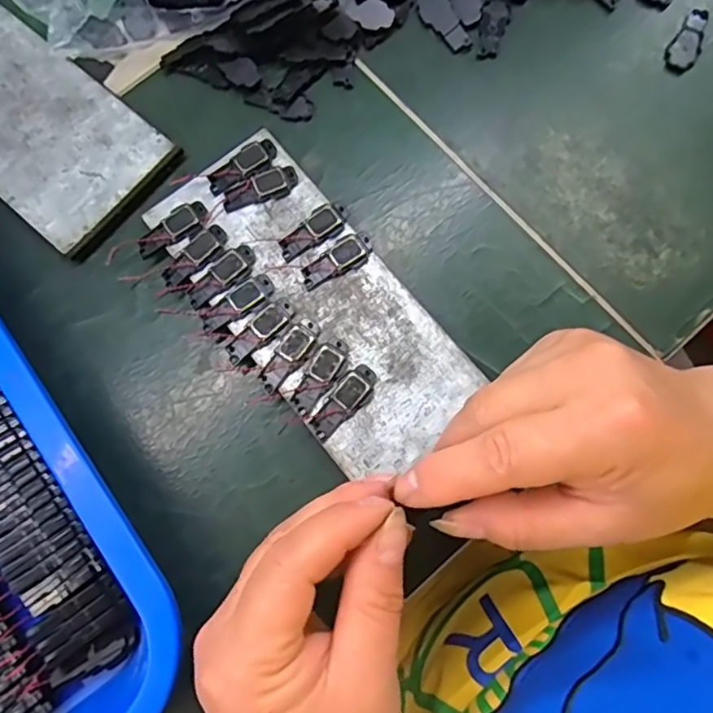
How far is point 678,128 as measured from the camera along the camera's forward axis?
31.3cm

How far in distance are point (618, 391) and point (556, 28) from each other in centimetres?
24.2

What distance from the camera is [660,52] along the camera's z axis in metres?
0.32

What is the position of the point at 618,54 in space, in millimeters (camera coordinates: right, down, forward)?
(144, -166, 326)

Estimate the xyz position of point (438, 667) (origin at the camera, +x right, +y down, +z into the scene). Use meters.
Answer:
(0.041, 0.157, 0.299)

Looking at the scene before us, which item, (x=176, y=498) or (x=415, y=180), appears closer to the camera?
(x=176, y=498)

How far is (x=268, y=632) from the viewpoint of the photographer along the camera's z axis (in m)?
0.18

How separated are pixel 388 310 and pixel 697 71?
0.719ft

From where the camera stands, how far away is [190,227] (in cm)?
29.6

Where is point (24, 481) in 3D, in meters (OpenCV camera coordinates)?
(-0.149, 0.056, 0.265)

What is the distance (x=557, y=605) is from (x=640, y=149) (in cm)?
23.7

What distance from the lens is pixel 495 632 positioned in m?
0.29

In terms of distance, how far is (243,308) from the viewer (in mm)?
284

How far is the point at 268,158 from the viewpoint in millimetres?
304

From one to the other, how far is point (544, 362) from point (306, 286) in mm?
128

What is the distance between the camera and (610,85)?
32.2cm

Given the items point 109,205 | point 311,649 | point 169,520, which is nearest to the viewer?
point 311,649

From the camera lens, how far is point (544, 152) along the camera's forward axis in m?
0.31

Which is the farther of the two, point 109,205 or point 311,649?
point 109,205

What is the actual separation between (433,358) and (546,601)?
132 mm

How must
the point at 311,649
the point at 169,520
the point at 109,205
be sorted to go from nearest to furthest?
the point at 311,649, the point at 169,520, the point at 109,205

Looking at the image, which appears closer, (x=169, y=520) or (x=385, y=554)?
(x=385, y=554)
